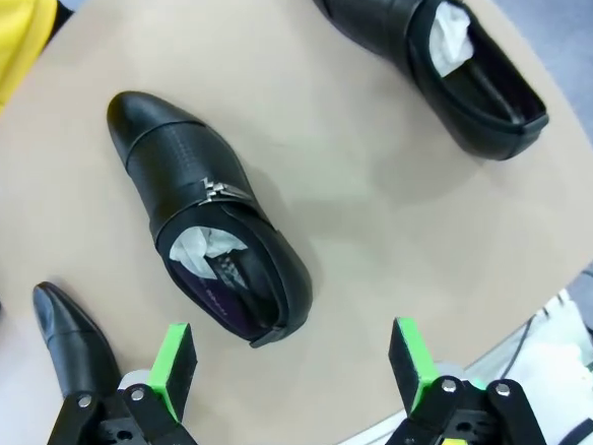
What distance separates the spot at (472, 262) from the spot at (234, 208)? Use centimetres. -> That's roughly 22.6 centimetres.
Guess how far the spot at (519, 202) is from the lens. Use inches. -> Estimated at 12.2 inches.
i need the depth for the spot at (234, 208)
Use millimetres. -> The camera is 270 millimetres from the spot at (234, 208).
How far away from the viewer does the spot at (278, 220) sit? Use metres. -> It's 0.343 metres away.
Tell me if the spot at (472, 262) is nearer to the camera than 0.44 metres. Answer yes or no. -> Yes.
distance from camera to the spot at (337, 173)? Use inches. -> That's 13.0 inches.
